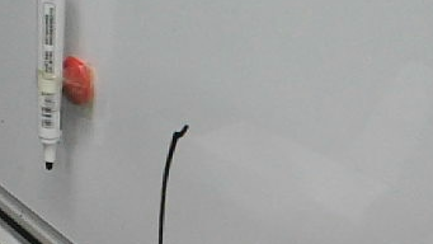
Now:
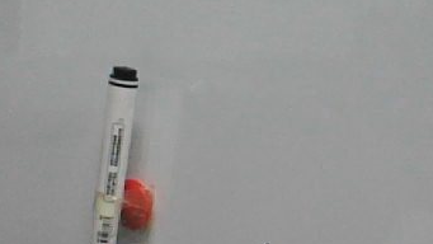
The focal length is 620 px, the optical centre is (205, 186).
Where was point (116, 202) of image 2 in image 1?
[55, 80]
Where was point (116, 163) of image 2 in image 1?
[51, 42]
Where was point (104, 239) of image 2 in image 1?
[48, 114]
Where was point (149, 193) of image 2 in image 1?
[87, 70]
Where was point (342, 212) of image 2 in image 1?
[246, 98]
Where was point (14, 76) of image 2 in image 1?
out of view
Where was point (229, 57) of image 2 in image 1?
out of view
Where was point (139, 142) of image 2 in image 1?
[76, 18]
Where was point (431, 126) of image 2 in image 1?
[319, 19]
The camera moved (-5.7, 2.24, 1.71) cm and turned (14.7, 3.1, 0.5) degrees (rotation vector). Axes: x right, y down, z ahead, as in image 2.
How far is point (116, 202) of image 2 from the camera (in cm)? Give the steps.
In image 1: (55, 80)
Lens distortion: small
Corrected for the turn = (55, 80) rotated by (-14.7, -3.1, -0.5) degrees = (20, 241)
Parallax in x = 20 - 116 = -96 px
Pixels from centre = 20 - 205 = -185 px
Depth = (focal length * move right - pixels from centre * move ahead) / parallax = (620 * (-5.7) - (-185) * 1.71) / (-96) = (-3534 - (-316.35)) / (-96) = -3217.65 / (-96) = 33.5 cm
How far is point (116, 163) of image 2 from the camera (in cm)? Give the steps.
In image 1: (51, 42)
Lens distortion: small
Corrected for the turn = (51, 42) rotated by (-14.7, -3.1, -0.5) degrees = (19, 204)
Parallax in x = 19 - 116 = -97 px
Pixels from centre = 19 - 205 = -186 px
Depth = (focal length * move right - pixels from centre * move ahead) / parallax = (620 * (-5.7) - (-186) * 1.71) / (-97) = (-3534 - (-318.06)) / (-97) = -3215.94 / (-97) = 33.2 cm
